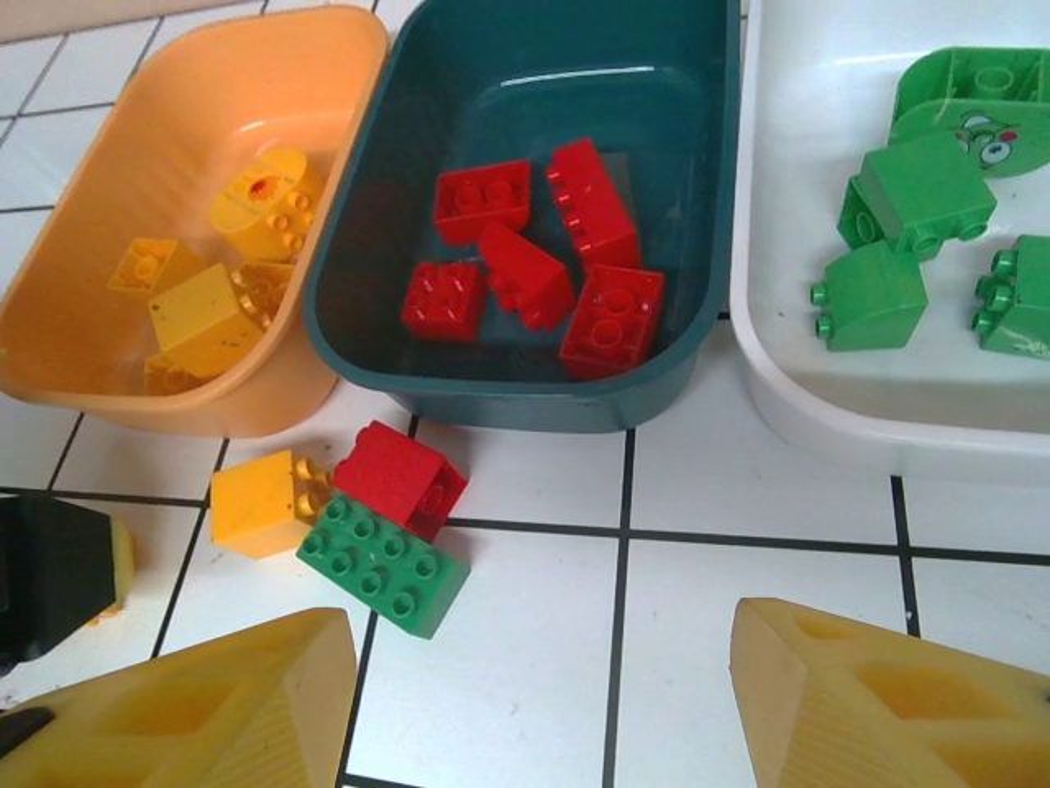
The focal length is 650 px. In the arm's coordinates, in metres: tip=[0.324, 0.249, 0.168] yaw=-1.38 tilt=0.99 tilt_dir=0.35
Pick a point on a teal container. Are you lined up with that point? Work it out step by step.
Teal container: pixel (493, 403)
Where the gripper would land if lowered vertically: (644, 710)
Gap right in the picture ≈ -0.041 m
Gap up in the picture ≈ 0.100 m
Picture right, in the arm's axes = (cos(yaw), sin(yaw)) = (cos(-1.38), sin(-1.38)) = (0.190, -0.982)
Picture up, in the arm's axes = (-sin(yaw), cos(yaw)) = (0.982, 0.190)
Move = gap right × picture right + gap up × picture up = -0.041 × (0.190, -0.982) + 0.100 × (0.982, 0.190) = (0.090, 0.059) m
Target = tip + move = (0.324, 0.249) + (0.090, 0.059) = (0.414, 0.308) m
Distance to move = √(0.090² + 0.059²) = 0.108 m
Lined up (within 0.02 m)? 0.108 ≥ 0.02, so no
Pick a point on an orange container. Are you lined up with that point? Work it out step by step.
Orange container: pixel (97, 361)
Where the gripper would land if lowered vertically: (644, 710)
Gap right in the picture ≈ -0.269 m
Gap up in the picture ≈ 0.170 m
Picture right, in the arm's axes = (cos(yaw), sin(yaw)) = (cos(-1.38), sin(-1.38)) = (0.190, -0.982)
Picture up, in the arm's axes = (-sin(yaw), cos(yaw)) = (0.982, 0.190)
Move = gap right × picture right + gap up × picture up = -0.269 × (0.190, -0.982) + 0.170 × (0.982, 0.190) = (0.116, 0.296) m
Target = tip + move = (0.324, 0.249) + (0.116, 0.296) = (0.440, 0.545) m
Distance to move = √(0.116² + 0.296²) = 0.318 m
Lined up (within 0.02 m)? 0.318 ≥ 0.02, so no
